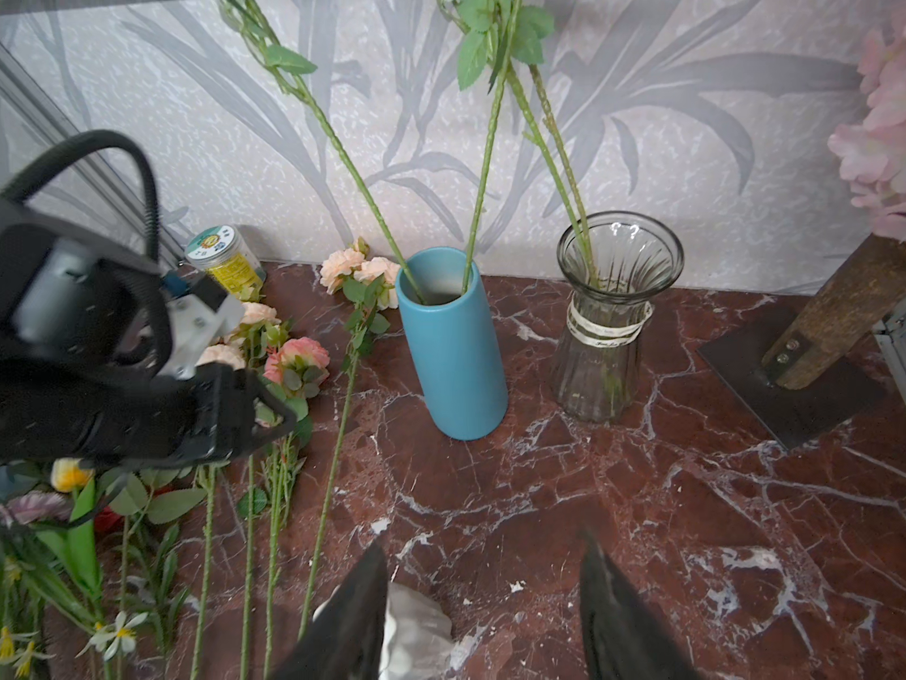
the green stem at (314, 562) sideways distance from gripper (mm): 181 left
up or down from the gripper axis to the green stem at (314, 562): down
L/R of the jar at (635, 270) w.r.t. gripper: right
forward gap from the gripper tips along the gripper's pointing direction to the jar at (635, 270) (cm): 28
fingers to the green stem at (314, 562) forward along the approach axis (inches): 8
